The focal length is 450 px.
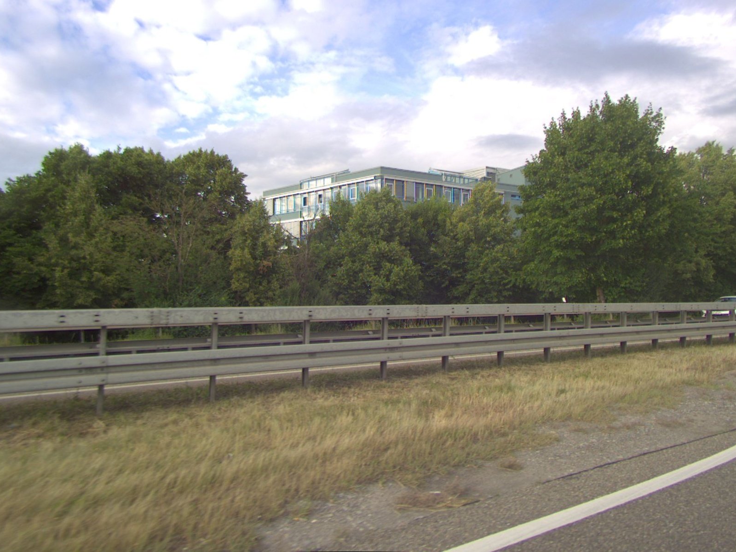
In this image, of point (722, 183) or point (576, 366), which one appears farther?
point (722, 183)

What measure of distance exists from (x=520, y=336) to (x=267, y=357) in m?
4.86

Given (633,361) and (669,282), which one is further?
(669,282)

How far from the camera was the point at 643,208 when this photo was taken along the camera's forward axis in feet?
89.6

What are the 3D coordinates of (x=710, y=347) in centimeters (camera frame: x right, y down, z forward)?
(771, 154, 1045)

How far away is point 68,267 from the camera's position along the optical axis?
77.2ft

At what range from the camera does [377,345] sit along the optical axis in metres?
6.83

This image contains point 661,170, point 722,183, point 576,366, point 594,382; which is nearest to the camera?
point 594,382

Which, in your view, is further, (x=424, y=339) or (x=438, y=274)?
(x=438, y=274)

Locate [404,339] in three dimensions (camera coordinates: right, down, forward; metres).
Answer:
(0.56, 0.94, 6.98)

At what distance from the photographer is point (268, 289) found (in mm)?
28258

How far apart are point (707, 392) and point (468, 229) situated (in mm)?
30524

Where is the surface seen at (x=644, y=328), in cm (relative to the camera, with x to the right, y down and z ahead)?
(635, 115, 1061)

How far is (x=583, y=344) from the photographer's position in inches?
396

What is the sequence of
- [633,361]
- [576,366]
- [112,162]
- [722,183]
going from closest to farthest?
1. [576,366]
2. [633,361]
3. [112,162]
4. [722,183]

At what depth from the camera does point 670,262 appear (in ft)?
106

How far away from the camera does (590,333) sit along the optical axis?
9547mm

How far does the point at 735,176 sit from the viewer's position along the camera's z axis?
36395 millimetres

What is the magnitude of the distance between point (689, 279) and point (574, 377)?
38.4m

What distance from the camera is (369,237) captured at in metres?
32.9

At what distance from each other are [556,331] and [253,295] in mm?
21746

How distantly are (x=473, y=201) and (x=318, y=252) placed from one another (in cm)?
1426

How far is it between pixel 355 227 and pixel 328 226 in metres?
7.74
